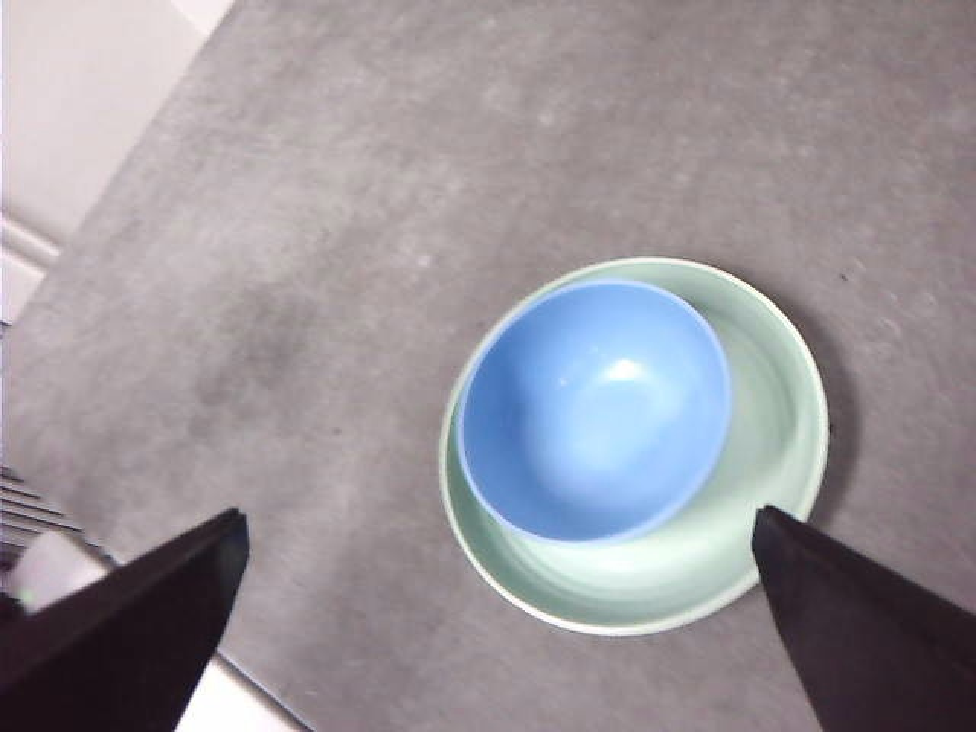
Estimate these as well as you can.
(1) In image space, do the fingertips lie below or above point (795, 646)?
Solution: Above.
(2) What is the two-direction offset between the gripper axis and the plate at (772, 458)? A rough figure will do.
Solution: Right 131 mm, down 92 mm.
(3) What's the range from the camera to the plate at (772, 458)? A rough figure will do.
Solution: 334 mm.
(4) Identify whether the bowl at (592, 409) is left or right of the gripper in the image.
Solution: Right.
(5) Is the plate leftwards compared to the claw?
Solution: No.
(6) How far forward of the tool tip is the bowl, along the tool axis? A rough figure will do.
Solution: 244 mm.
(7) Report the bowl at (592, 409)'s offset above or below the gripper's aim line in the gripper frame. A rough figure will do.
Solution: Down 90 mm.
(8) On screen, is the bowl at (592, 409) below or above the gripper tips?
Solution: Above.
